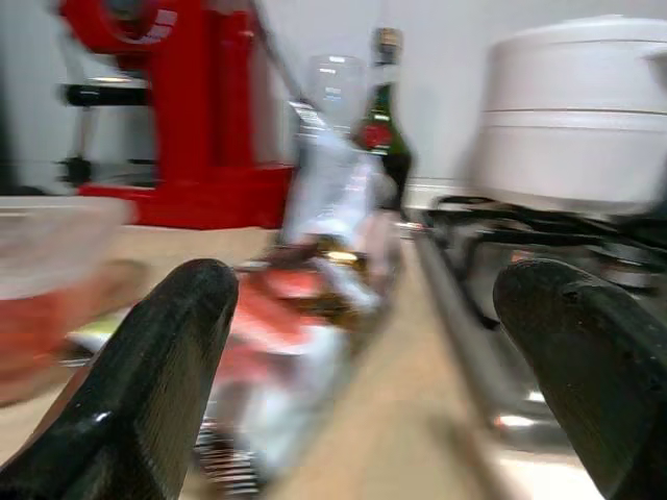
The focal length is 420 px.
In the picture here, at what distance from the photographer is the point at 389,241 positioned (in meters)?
0.249

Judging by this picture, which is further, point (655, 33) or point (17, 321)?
point (655, 33)

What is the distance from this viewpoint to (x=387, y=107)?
52.5 centimetres

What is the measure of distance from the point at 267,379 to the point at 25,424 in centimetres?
9.3

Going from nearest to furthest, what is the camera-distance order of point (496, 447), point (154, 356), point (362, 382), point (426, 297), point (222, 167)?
point (154, 356), point (496, 447), point (362, 382), point (426, 297), point (222, 167)

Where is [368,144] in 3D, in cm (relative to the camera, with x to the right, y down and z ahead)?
(4.4, -12.5, 51.5)

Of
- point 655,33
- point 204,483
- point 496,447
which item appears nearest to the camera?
point 204,483

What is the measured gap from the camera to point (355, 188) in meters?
0.246

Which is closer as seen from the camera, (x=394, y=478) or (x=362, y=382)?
(x=394, y=478)

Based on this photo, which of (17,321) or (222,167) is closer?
(17,321)

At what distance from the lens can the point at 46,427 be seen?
53 mm

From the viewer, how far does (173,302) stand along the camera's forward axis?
72 millimetres

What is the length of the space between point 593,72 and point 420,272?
0.780 feet

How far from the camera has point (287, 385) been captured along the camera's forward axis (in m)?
0.143

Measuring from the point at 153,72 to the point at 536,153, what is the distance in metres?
0.397

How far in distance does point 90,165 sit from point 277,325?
1.650 feet

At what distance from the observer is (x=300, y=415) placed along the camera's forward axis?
14.5cm

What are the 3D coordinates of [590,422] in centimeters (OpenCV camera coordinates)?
(4.5, 3.1, 7.3)

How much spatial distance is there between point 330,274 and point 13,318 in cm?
12.5

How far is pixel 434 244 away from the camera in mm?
393

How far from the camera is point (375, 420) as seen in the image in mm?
164

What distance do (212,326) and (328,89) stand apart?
0.469 metres

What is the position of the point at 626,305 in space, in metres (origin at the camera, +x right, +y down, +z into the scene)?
(0.049, 0.010, 0.069)
